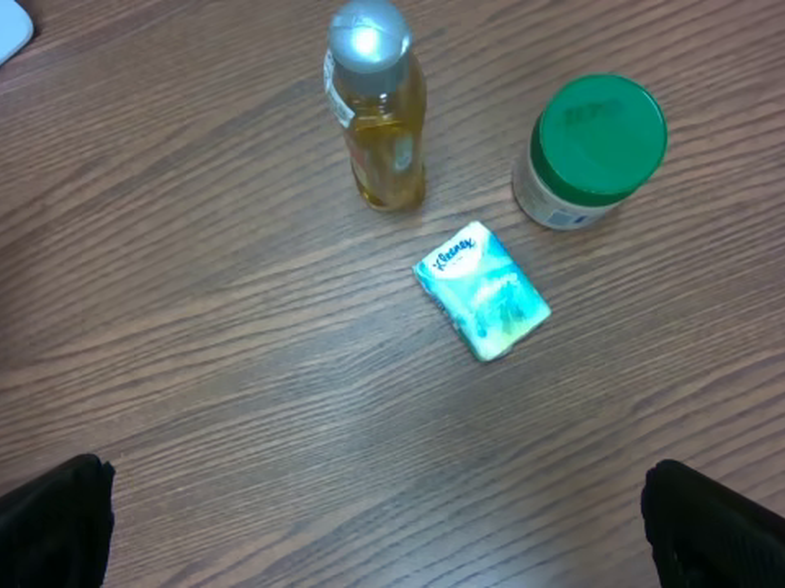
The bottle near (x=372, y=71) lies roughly 16.1 centimeters from the fingertips.
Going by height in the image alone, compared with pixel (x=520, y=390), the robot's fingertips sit lower.
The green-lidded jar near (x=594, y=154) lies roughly 22.9 centimeters from the fingertips.
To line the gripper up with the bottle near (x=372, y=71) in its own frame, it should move 0.8 centimeters left and 6.4 centimeters up.
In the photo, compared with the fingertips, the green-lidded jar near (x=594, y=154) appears higher.
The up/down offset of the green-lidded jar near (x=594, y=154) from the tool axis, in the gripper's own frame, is 2.3 centimeters up.
